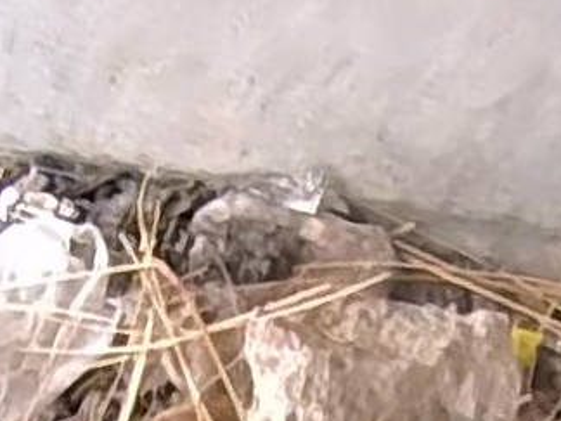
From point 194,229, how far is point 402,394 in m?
0.259

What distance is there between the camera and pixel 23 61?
1.124 meters

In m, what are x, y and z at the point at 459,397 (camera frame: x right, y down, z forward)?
(0.140, 0.147, 0.967)

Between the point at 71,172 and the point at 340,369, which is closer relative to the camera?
the point at 340,369

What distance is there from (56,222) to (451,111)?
376 millimetres

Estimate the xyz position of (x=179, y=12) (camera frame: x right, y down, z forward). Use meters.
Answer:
(-0.088, -0.173, 1.050)

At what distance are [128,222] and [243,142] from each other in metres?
0.130

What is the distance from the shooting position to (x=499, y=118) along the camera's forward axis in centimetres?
104.4

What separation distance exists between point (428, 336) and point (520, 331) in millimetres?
118

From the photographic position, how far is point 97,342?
3.438 ft

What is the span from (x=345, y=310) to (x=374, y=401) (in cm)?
10.4

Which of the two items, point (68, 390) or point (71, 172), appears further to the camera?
point (71, 172)

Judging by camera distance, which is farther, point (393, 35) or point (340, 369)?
point (393, 35)

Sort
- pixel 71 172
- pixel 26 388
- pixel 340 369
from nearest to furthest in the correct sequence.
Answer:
pixel 340 369
pixel 26 388
pixel 71 172

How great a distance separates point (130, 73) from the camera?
1.106 meters

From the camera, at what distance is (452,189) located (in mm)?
1102

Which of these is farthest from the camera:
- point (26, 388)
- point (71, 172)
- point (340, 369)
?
point (71, 172)

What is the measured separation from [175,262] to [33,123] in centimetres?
23.0

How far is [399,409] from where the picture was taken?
0.941 metres

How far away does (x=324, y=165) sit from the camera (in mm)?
1113

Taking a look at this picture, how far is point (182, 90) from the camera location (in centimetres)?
110.6

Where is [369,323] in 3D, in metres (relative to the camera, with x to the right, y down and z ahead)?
(0.073, 0.092, 0.999)

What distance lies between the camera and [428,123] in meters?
1.064
